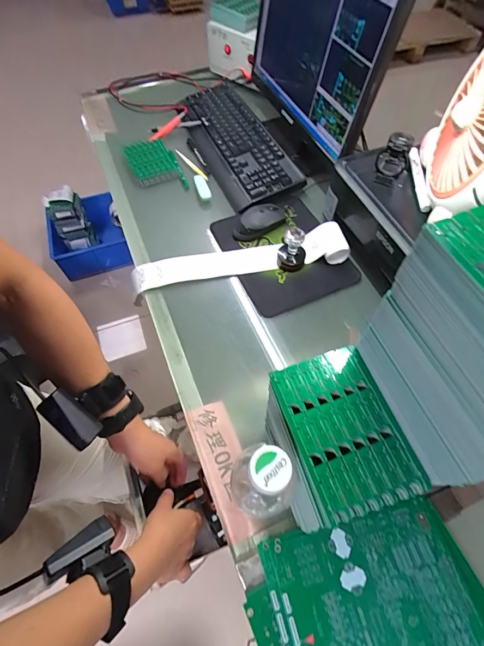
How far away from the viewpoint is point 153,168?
29.18 inches

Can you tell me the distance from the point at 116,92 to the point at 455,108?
878 mm

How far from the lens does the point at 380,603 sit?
1.197 ft

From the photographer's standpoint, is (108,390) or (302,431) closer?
(302,431)

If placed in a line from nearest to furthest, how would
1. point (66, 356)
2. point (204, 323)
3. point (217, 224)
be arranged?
point (66, 356) → point (204, 323) → point (217, 224)

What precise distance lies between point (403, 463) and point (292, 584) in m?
0.218

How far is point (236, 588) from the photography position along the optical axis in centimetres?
96.7

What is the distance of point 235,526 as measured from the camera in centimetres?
42.8

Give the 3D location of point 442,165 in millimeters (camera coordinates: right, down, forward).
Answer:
(274, -215, 463)

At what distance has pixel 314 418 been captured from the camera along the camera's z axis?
0.288m

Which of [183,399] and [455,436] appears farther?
[183,399]

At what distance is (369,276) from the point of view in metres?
0.611

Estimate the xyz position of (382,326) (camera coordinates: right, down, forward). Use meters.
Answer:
(0.108, 0.002, 0.261)

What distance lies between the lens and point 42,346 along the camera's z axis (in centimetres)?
37.9

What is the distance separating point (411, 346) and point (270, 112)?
0.811 meters

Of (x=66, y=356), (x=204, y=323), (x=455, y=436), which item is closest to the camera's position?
(x=455, y=436)

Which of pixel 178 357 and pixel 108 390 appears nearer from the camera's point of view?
pixel 108 390

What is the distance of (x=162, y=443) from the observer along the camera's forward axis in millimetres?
464

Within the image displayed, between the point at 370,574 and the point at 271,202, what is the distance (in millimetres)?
616

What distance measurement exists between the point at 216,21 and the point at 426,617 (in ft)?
4.180

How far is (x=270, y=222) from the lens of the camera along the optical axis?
652 millimetres

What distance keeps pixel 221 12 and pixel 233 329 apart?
893 mm

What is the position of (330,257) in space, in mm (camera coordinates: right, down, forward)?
(161, -119, 613)
